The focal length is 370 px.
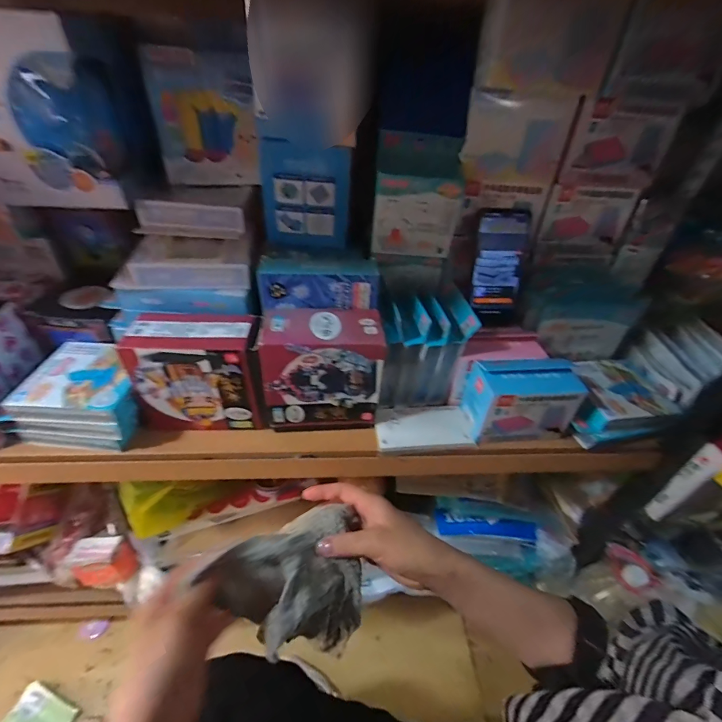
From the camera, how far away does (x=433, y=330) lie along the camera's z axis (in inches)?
19.22

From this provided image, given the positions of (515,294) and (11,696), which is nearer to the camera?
(515,294)

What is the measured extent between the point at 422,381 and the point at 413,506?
0.932 feet

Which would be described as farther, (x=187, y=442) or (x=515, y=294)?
(x=515, y=294)

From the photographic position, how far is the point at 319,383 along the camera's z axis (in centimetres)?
45.0

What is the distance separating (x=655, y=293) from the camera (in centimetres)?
56.6

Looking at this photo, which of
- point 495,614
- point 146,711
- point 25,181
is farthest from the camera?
point 25,181

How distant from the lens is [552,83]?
1.329 feet

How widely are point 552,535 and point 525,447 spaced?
0.912 ft

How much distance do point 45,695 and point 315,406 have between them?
0.825m

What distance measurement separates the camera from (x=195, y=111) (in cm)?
48.8

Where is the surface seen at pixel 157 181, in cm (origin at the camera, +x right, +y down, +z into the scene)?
(-28.1, -24.7, 50.6)

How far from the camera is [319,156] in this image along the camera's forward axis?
1.488ft

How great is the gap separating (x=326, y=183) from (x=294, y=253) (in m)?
0.101

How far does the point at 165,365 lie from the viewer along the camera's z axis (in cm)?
42.2

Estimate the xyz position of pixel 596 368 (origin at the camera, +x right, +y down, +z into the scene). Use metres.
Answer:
(0.363, 0.011, 0.567)

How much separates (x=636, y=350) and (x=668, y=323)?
7.9cm

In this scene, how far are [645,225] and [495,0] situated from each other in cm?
35.6

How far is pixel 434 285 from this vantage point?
0.540 m

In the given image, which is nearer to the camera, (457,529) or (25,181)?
(25,181)

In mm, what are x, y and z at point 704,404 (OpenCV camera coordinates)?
(444, 56, 475)

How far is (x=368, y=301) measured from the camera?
18.10 inches

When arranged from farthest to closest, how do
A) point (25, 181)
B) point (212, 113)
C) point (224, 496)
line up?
point (224, 496), point (212, 113), point (25, 181)
